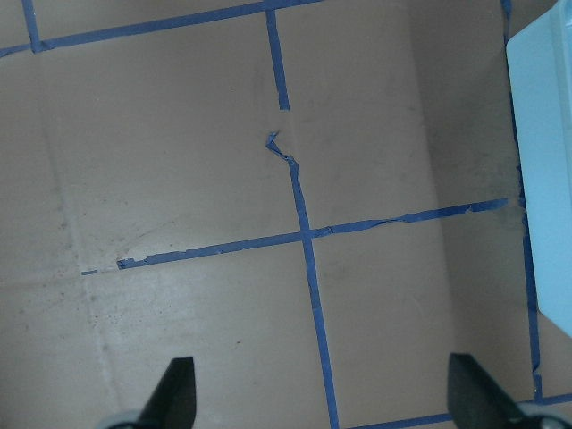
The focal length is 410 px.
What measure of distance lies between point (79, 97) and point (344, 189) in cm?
29.4

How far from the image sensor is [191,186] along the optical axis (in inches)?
17.48

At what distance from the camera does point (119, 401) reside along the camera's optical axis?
18.89 inches

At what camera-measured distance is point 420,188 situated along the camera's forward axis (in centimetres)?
44.4

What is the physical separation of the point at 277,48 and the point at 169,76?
11.5cm

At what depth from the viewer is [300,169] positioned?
17.38 inches

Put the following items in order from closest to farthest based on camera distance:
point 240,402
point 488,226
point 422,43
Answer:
point 422,43 → point 488,226 → point 240,402

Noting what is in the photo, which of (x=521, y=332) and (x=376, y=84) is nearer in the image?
(x=376, y=84)

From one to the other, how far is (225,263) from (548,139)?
1.116 feet

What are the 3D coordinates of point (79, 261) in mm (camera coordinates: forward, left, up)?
(456, 234, -55)

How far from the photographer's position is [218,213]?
1.470ft

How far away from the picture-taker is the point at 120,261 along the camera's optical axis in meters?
0.456

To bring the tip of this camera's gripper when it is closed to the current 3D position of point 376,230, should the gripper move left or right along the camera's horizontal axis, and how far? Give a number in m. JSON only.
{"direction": "right", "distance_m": 0.082}

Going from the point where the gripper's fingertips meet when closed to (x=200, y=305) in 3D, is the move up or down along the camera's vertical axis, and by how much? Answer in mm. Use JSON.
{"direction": "down", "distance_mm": 45}

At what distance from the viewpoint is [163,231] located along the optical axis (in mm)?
451

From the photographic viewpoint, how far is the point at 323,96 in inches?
16.95

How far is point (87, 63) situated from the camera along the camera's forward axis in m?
0.425

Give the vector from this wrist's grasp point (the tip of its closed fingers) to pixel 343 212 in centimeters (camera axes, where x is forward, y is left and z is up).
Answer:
(28.8, -4.6, 6.0)

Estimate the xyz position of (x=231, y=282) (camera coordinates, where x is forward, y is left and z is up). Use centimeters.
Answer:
(45.9, 6.7, -7.9)

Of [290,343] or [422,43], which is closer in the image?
[422,43]

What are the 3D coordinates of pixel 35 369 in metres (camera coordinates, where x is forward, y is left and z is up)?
(0.474, 0.296, -0.182)

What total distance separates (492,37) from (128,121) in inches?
15.25

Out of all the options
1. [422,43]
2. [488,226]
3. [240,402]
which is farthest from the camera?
[240,402]

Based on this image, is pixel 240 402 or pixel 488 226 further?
pixel 240 402

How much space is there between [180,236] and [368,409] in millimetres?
295

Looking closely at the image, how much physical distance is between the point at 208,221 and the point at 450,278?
0.901 feet

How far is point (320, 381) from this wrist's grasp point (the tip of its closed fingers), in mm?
345
